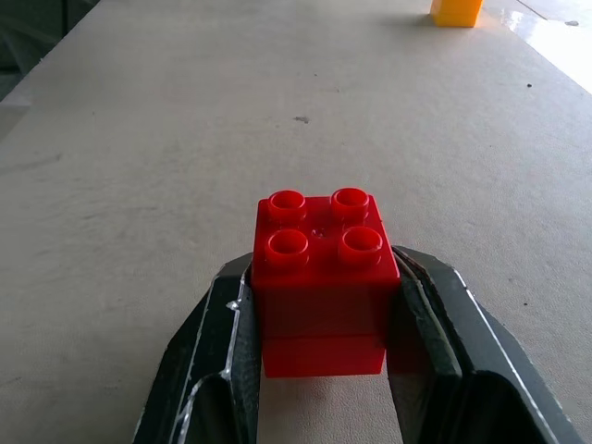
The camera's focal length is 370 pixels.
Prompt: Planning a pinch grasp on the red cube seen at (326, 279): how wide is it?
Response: 3.0 cm.

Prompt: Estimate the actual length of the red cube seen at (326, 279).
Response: 4.6 cm.

